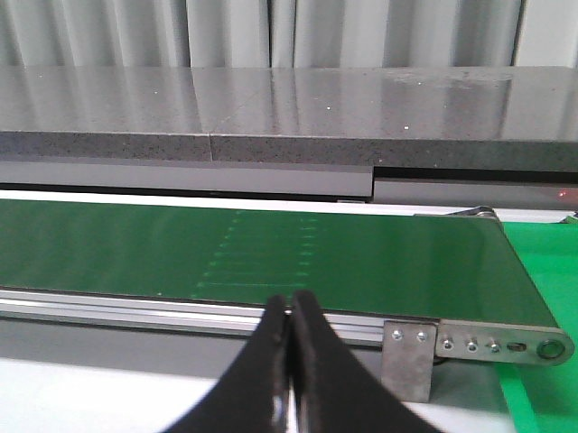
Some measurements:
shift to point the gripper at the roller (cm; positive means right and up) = (16, -11)
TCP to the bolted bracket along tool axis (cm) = 15
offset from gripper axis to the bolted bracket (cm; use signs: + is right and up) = (8, -12)
